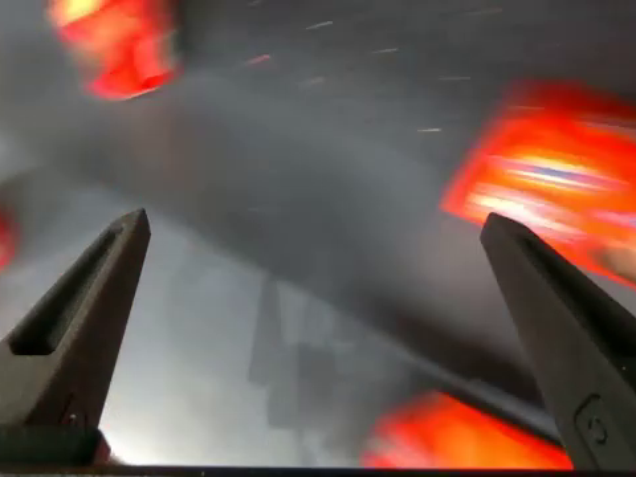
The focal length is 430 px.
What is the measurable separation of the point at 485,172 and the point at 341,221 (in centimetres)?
10.9

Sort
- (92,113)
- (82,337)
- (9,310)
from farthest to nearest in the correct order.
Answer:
(92,113), (9,310), (82,337)

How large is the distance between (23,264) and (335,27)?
0.29m

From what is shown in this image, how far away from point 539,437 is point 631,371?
24.2 cm

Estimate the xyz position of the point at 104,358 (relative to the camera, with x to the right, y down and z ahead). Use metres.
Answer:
(-0.046, 0.026, 0.090)

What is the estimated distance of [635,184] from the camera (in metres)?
0.27

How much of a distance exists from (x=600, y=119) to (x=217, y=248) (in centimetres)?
26.2

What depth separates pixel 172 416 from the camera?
0.26m

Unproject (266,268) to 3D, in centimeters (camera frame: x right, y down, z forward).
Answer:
(-3.8, 2.2, 31.7)

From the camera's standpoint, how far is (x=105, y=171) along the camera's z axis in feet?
1.10

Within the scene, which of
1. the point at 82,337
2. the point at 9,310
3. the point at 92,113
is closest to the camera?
the point at 82,337

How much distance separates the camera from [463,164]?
13.73 inches

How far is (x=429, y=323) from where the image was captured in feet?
1.01

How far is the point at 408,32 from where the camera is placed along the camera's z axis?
309mm

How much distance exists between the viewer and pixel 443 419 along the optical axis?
27.1 cm

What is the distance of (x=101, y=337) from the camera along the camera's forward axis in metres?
0.09

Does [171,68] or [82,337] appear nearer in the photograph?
[82,337]

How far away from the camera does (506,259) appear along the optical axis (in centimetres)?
11.5

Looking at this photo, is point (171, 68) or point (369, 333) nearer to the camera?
point (369, 333)

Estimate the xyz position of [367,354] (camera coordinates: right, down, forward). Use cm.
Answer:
(3.3, 7.9, 29.6)

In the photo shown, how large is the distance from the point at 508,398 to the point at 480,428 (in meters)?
0.04

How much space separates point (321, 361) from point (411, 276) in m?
0.09

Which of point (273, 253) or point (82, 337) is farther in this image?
point (273, 253)
